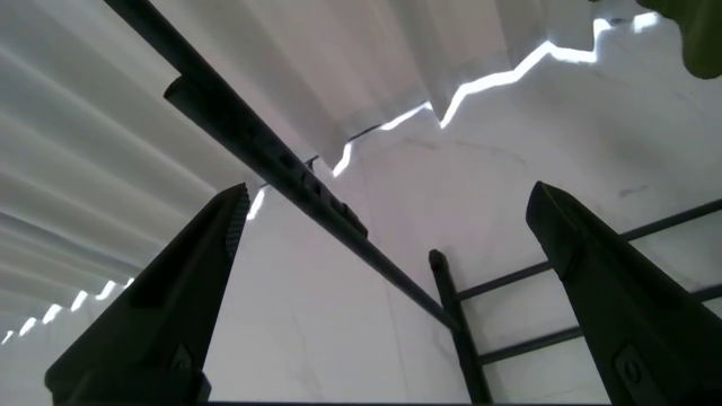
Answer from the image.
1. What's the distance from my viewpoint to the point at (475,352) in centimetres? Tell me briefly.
The depth is 74.1 centimeters.
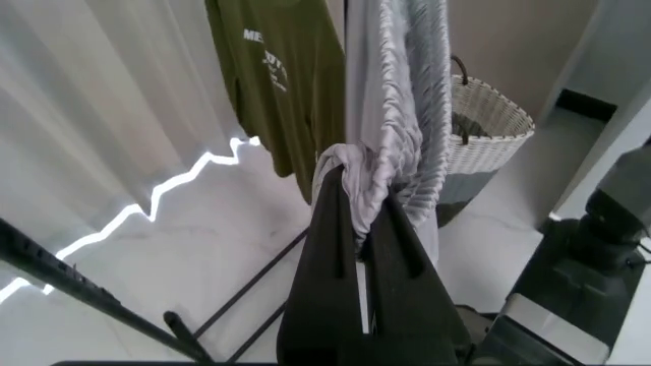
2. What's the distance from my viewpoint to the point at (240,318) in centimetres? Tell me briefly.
The depth is 104.9 centimeters.
